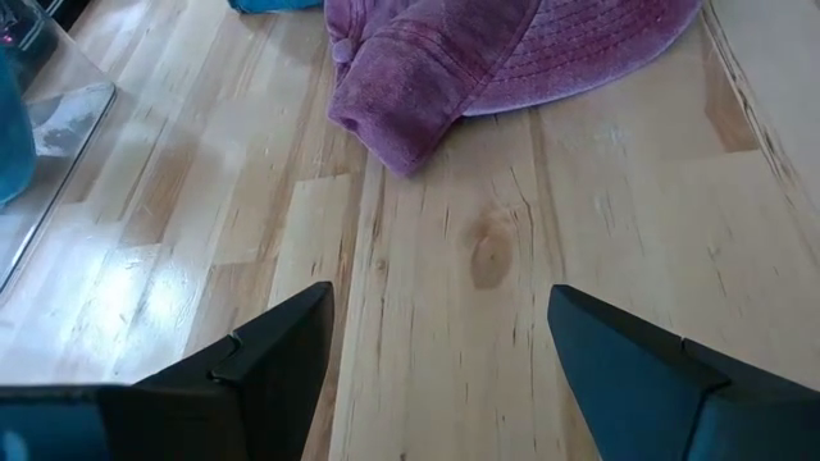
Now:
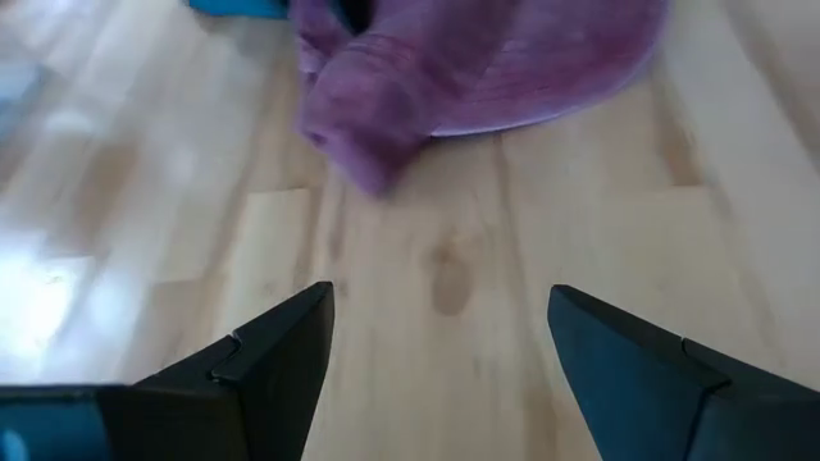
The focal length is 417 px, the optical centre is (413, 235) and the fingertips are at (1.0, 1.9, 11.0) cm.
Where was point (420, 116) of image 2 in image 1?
[450, 96]
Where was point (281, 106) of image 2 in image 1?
[322, 98]
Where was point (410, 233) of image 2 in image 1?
[448, 211]
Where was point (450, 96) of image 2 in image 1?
[479, 75]
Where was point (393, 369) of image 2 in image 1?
[433, 342]
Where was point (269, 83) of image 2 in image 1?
[313, 78]
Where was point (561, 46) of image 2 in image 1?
[593, 16]
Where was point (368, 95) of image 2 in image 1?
[396, 79]
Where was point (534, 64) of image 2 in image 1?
[566, 36]
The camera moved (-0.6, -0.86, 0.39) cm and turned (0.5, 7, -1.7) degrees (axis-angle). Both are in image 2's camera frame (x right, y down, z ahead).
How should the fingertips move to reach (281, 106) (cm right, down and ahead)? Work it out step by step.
Match in image 1: (322, 98)
Lens distortion: small
Without the rotation = (322, 98) rotated by (-0.5, -7, 1.7) degrees = (272, 94)
Parallax in y = 94 - 106 = -12 px
Pixels from centre = 94 - 235 = -141 px
Depth = (focal length × move down - pixels from centre × move ahead) / parallax = (417 × (-0.86) - (-141) × 0.39) / (-12) = (-358.62 - (-54.99)) / (-12) = -303.63 / (-12) = 25.3 cm
Right of the camera = (x - centre x) × depth / focal length = (281 - 413) × 25.3 / 417 = -8.0 cm
Down from the camera = (y - centre y) × depth / focal length = (106 - 235) × 25.3 / 417 = -7.8 cm
Offset = (right, down, depth) - fingertips = (-8.0, -7.8, 25.3) - (1.0, 1.9, 11.0) = (-9.0, -9.7, 14.3) cm
If I closed now, would that point be between the fingertips? no
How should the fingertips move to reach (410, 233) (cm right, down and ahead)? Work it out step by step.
Match in image 1: (448, 211)
Lens distortion: small
Without the rotation = (448, 211) rotated by (-0.5, -7, 1.7) degrees = (398, 215)
Parallax in y = 215 - 233 = -18 px
Pixels from centre = 215 - 235 = -20 px
Depth = (focal length × move down - pixels from centre × move ahead) / parallax = (417 × (-0.86) - (-20) × 0.39) / (-18) = (-358.62 - (-7.8)) / (-18) = -350.82 / (-18) = 19.5 cm
Right of the camera = (x - centre x) × depth / focal length = (410 - 413) × 19.5 / 417 = -0.1 cm
Down from the camera = (y - centre y) × depth / focal length = (233 - 235) × 19.5 / 417 = -0.1 cm
Offset = (right, down, depth) - fingertips = (-0.1, -0.1, 19.5) - (1.0, 1.9, 11.0) = (-1.1, -2.0, 8.5) cm
If I closed now, would that point be between the fingertips? no
